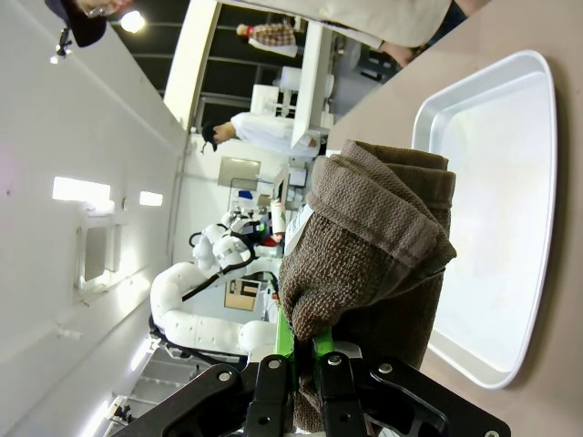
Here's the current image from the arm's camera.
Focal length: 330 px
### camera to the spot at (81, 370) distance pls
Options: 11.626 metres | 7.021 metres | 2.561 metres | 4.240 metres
2.561 metres

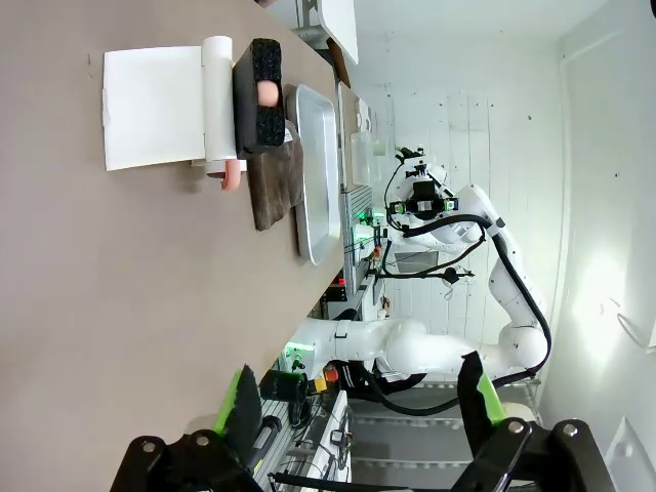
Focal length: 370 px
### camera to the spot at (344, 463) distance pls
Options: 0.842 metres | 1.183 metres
1.183 metres

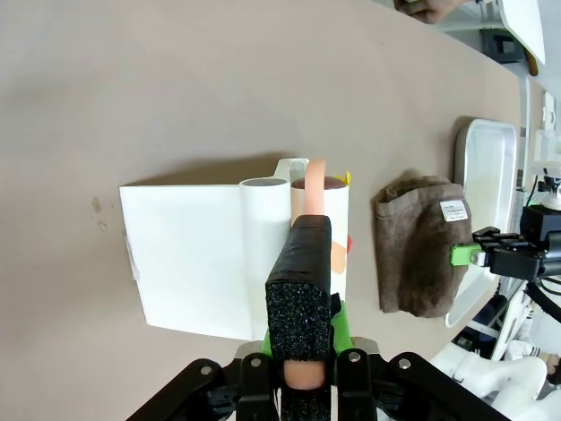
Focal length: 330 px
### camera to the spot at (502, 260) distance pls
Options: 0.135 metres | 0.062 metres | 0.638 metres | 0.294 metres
0.294 metres

